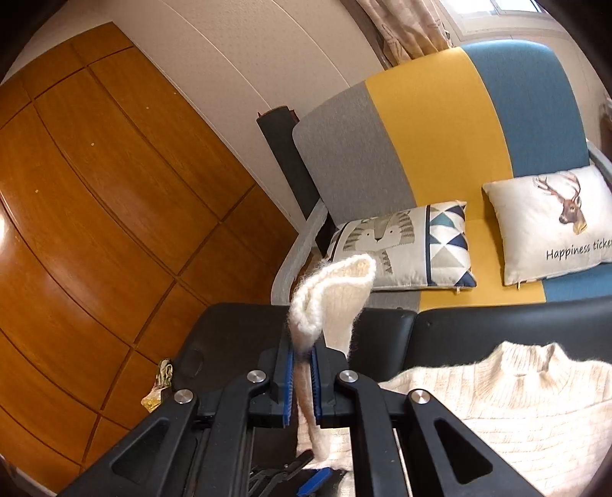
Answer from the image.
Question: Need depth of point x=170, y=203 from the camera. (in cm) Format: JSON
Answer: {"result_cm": 95.3}

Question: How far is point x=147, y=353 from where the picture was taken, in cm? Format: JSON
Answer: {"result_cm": 78.5}

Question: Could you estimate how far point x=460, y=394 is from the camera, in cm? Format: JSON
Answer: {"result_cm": 22.6}

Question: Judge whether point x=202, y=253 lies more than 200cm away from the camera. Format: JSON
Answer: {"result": false}

